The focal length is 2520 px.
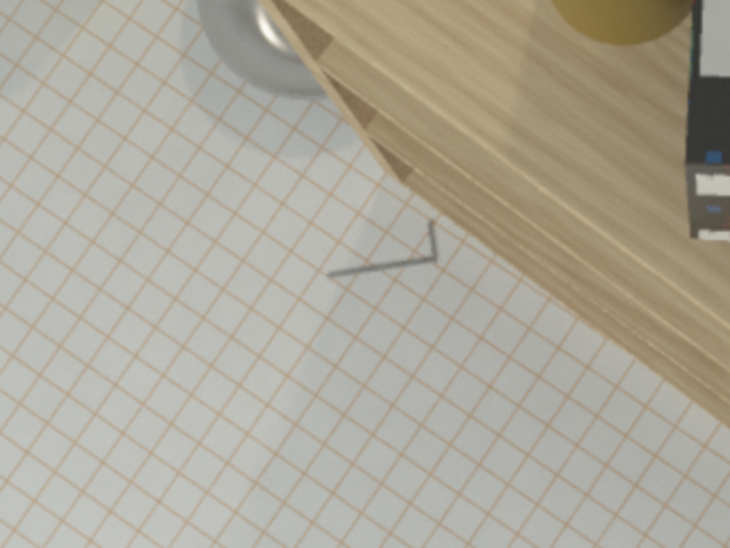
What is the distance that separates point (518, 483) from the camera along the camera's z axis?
153.1 cm

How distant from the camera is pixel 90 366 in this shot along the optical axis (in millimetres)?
1578

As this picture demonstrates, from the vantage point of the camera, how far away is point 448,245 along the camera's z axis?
1.558m

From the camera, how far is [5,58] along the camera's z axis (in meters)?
1.614

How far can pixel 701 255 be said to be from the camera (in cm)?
101.0

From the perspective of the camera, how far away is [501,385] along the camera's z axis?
1.541 metres

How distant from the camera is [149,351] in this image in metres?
1.574
